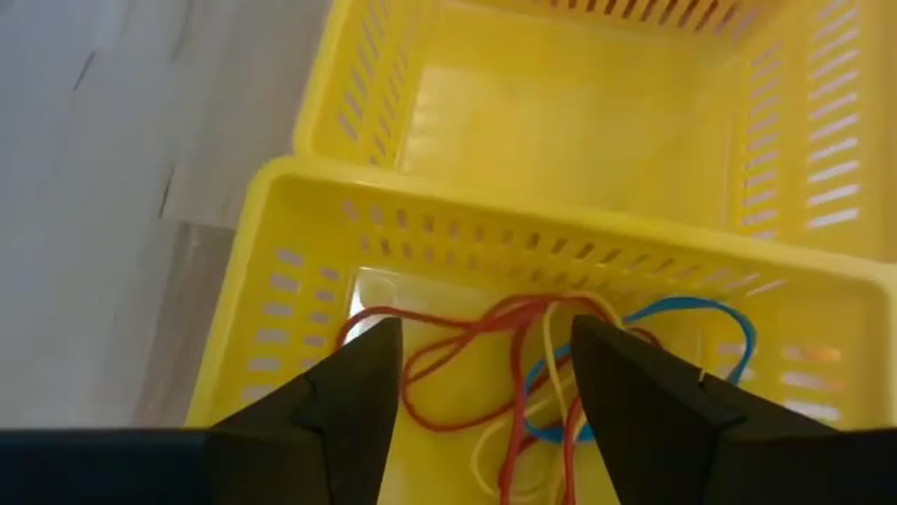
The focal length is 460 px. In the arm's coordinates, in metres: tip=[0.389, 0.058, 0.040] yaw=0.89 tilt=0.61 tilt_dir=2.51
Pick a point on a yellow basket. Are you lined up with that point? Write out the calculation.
Yellow basket: pixel (547, 142)
Going straight down, the gripper lands at: (486, 348)
Error right in the picture: about 0.025 m
Error up in the picture: about 0.076 m
Picture right, in the arm's axes = (cos(yaw), sin(yaw)) = (cos(0.89), sin(0.89)) = (0.629, 0.777)
Picture up, in the arm's axes = (-sin(yaw), cos(yaw)) = (-0.777, 0.629)
Move = error right * picture right + error up * picture up = 0.025 * (0.629, 0.777) + 0.076 * (-0.777, 0.629) = (-0.043, 0.067) m
New position = tip + move = (0.389, 0.058) + (-0.043, 0.067) = (0.346, 0.125) m
Distance to move = sqrt((-0.043)^2 + 0.067^2) = 0.080 m
Lined up (within 0.02 m)? 0.080 >= 0.02, so no
